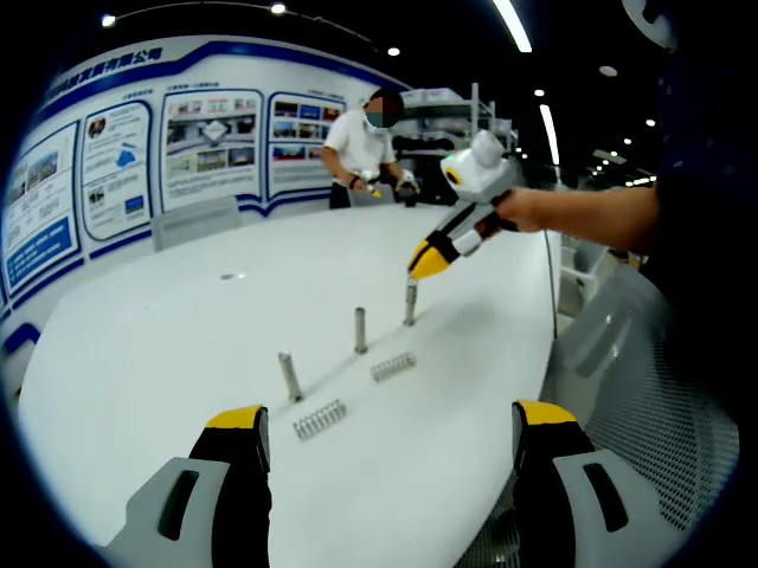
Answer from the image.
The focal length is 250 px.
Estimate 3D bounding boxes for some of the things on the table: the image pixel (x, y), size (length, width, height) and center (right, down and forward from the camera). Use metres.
- metal cylindrical peg: [295, 394]; [0.011, 0.006, 0.059]; [-0.083, 0.091, 0.213] m

